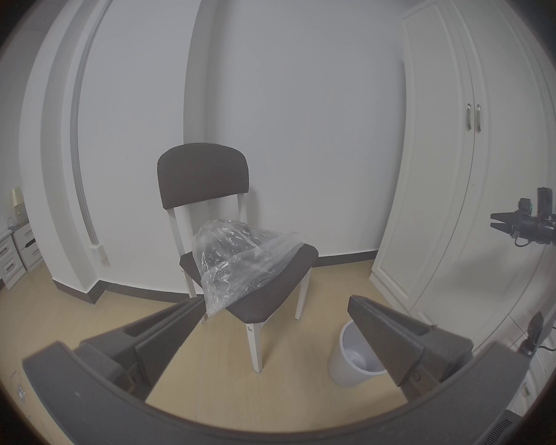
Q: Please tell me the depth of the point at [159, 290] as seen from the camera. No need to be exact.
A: 705mm
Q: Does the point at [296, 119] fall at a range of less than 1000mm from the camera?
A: yes
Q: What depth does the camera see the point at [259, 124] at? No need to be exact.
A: 736mm
